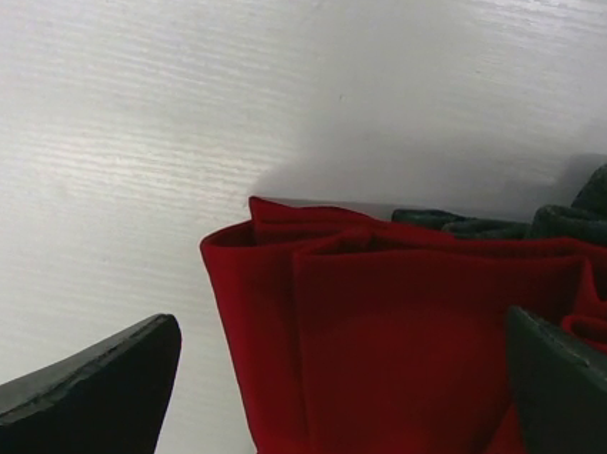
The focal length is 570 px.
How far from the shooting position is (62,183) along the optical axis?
230 mm

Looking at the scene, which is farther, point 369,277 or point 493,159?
point 493,159

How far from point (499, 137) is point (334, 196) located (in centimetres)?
6.1

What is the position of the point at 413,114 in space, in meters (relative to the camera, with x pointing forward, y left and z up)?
(0.190, -0.038, 0.038)

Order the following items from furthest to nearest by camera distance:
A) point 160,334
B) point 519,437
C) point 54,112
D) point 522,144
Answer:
1. point 54,112
2. point 522,144
3. point 519,437
4. point 160,334

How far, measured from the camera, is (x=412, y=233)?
0.172 m

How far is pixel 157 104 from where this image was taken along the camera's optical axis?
0.685 feet

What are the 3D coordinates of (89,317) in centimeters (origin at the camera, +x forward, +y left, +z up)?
(25.4, 9.3, -4.0)

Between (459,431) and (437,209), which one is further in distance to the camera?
(437,209)

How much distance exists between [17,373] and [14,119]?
0.410 ft

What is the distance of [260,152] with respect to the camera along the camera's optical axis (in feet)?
0.681

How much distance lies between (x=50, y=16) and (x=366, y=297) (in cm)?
14.5

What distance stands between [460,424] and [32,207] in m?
0.185

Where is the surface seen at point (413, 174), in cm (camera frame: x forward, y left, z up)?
(19.9, -3.9, 1.8)

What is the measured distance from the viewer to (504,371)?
6.43 inches

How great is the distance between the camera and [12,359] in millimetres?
274

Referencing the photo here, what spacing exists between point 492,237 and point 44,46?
16.7cm

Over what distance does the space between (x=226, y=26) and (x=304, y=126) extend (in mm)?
41

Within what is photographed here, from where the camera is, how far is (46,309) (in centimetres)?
25.8

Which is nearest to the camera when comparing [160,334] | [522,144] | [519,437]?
[160,334]

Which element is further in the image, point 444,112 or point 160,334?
point 444,112

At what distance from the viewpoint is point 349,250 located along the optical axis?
17.0cm

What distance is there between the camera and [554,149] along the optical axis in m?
0.184
